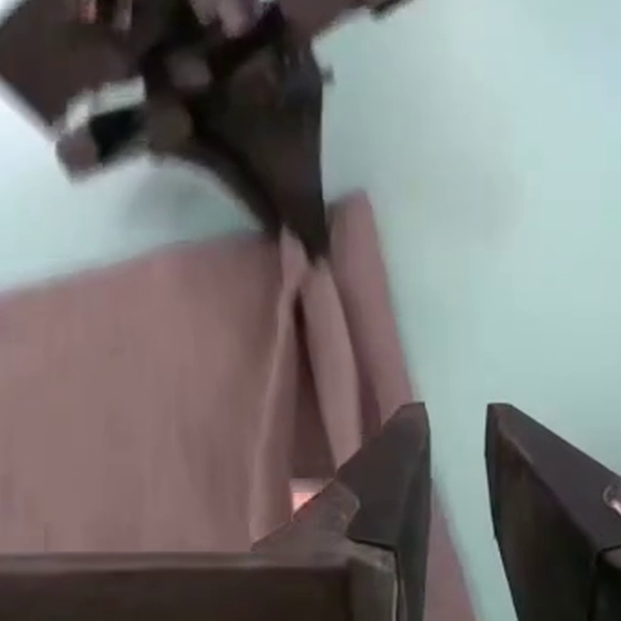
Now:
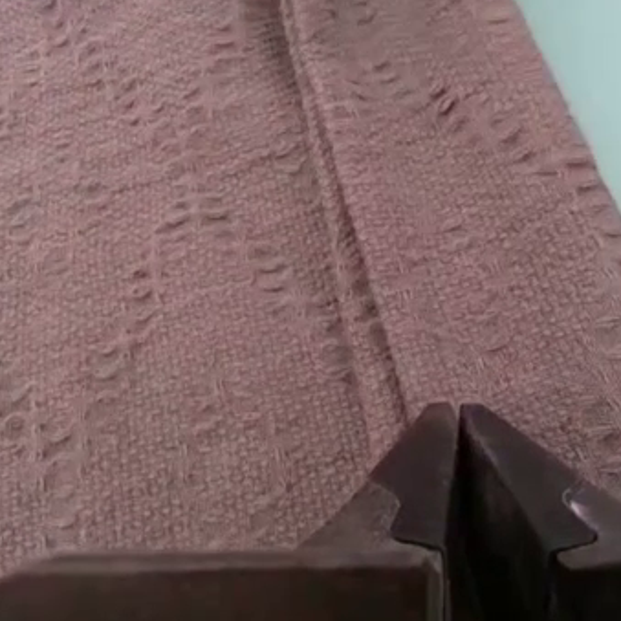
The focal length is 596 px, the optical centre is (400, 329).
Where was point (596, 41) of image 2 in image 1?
[436, 300]
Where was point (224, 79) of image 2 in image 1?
[196, 325]
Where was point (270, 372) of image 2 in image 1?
[210, 529]
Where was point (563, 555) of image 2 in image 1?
on the gripper
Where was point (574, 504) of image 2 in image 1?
on the gripper
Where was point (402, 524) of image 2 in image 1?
on the gripper
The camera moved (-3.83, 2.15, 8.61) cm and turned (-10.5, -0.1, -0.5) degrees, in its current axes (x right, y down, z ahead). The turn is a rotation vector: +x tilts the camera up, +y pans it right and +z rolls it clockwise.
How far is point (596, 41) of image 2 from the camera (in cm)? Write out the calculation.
Same point in image 1: (436, 300)
Lens distortion: small
Corrected for the turn = (436, 300) rotated by (10.5, 0.1, 0.5) degrees = (439, 189)
Shift in x = 439 - 596 = -157 px
Pixels from centre = 439 - 400 = 39 px
Depth = (focal length × move right - pixels from centre × move ahead) / shift = (596 × (-3.83) - 39 × 8.61) / (-157) = (-2282.68 - 335.79) / (-157) = -2618.47 / (-157) = 16.7 cm
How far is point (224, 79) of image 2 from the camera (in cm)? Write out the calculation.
Same point in image 1: (196, 325)
Lens distortion: small
Corrected for the turn = (196, 325) rotated by (10.5, 0.1, 0.5) degrees = (194, 213)
Shift in y = 213 - 79 = 134 px
Pixels from centre = 213 - 329 = -116 px
Depth = (focal length × move down - pixels from centre × move ahead) / shift = (596 × 2.15 - (-116) × 8.61) / 134 = (1281.4 - (-998.76)) / 134 = 2280.16 / 134 = 17.0 cm
